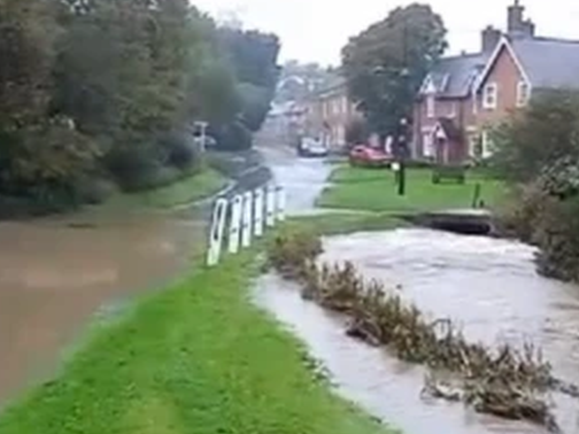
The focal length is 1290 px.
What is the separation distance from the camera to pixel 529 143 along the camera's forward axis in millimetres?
31805

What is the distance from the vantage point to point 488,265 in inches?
958

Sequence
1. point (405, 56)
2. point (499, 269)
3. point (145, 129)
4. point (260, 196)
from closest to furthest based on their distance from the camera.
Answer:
1. point (499, 269)
2. point (260, 196)
3. point (145, 129)
4. point (405, 56)

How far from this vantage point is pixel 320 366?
41.8ft

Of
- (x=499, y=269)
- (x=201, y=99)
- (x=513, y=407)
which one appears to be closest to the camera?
(x=513, y=407)

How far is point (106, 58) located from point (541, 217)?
1438 centimetres

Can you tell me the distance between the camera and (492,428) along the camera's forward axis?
10238mm

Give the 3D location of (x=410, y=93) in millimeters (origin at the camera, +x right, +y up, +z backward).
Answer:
(6936, 7117, -74221)

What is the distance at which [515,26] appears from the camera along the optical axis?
64.2 m

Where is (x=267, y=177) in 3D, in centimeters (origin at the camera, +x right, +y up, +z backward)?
(-93, 169, -5646)

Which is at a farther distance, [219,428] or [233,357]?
[233,357]

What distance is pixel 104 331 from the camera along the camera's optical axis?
13.9 m

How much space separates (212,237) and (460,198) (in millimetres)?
19241

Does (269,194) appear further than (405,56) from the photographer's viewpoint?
No

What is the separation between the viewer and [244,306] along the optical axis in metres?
16.4

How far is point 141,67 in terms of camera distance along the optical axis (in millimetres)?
36572

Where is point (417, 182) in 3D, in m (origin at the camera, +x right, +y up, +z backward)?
(5.03, 1.36, -50.77)

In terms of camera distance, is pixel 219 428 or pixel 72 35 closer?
pixel 219 428

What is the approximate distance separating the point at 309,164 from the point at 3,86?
159ft

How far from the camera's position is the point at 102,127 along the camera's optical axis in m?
35.7

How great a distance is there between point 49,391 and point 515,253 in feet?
58.3

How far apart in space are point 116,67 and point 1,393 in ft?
81.7

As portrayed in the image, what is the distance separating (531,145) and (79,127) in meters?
12.1
